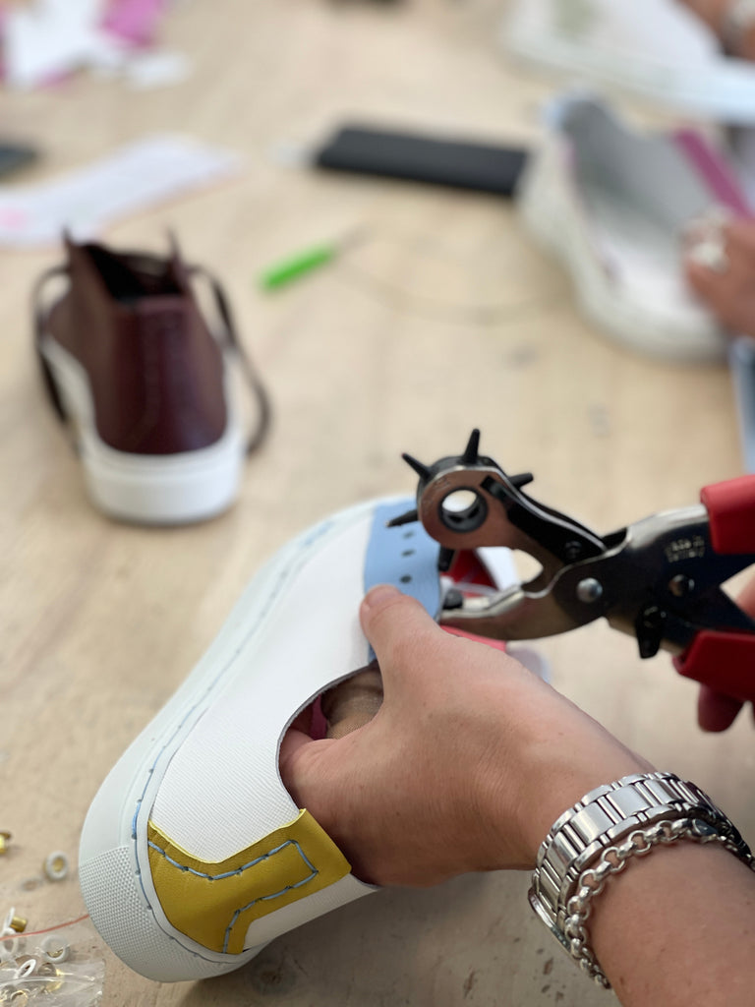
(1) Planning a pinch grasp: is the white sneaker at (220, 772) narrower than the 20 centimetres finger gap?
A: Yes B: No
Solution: A
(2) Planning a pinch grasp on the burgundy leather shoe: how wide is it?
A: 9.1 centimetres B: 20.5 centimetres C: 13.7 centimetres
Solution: A
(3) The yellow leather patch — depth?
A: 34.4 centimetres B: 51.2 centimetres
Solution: B
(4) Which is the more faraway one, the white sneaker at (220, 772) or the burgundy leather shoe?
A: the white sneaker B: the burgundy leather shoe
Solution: B
